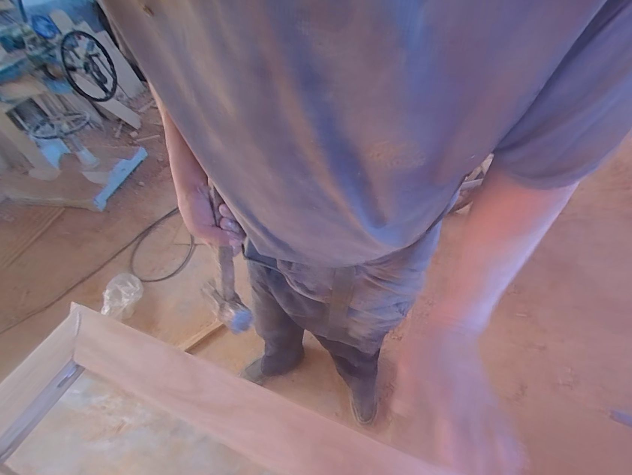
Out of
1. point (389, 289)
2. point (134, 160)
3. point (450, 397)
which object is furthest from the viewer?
point (134, 160)

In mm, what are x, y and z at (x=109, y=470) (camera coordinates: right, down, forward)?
(-614, 691, 873)

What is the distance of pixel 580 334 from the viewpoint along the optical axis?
1.182 m

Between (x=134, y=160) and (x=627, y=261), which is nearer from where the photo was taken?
(x=627, y=261)

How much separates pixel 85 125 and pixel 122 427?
1.636m

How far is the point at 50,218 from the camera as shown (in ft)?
5.013

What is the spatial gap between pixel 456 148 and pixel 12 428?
2.132ft

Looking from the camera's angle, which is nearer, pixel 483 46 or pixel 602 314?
pixel 483 46

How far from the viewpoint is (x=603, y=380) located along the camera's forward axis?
1.059m

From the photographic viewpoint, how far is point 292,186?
0.298 meters

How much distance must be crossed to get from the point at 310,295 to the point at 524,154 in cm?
36.1

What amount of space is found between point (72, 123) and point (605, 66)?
7.088 ft

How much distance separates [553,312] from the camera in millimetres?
1255

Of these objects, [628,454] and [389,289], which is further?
[628,454]

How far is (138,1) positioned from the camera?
0.215m

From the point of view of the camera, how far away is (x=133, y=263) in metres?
1.486

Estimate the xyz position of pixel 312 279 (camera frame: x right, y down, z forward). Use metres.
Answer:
(-0.006, 0.066, 0.470)

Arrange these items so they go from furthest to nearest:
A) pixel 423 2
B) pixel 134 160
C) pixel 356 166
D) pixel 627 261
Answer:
pixel 134 160 > pixel 627 261 > pixel 356 166 > pixel 423 2

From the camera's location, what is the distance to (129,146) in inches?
78.91

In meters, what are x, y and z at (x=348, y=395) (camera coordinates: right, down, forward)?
(0.121, 0.587, 1.090)

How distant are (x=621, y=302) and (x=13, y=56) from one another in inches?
106.50

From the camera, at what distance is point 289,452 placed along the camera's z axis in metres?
0.363

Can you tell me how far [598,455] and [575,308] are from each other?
576mm
